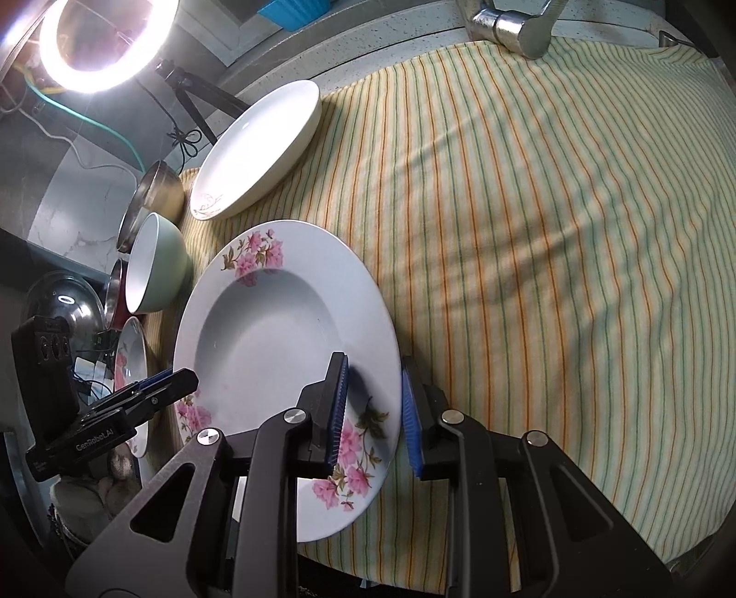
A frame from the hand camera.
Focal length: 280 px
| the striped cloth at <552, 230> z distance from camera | 12.1 centimeters |
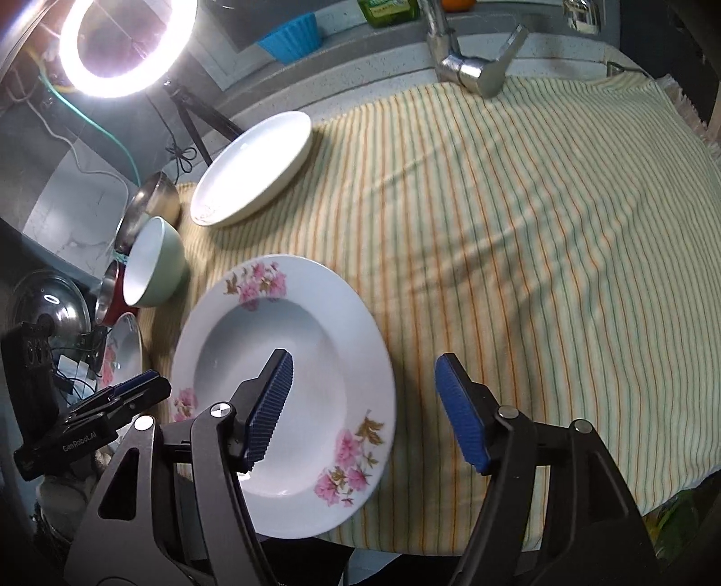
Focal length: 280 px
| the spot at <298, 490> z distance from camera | 13.9 centimeters |
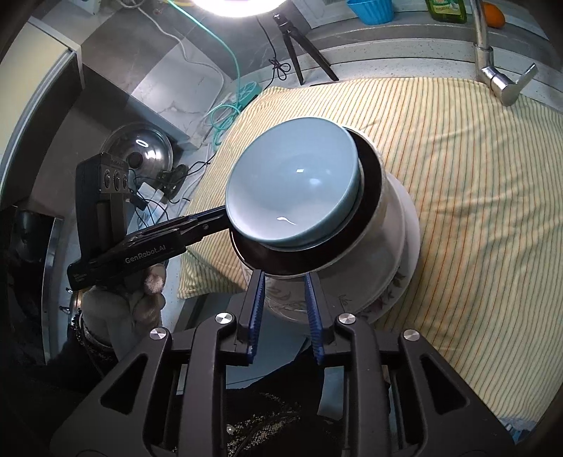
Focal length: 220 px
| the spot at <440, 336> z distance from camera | 14.3 centimeters |
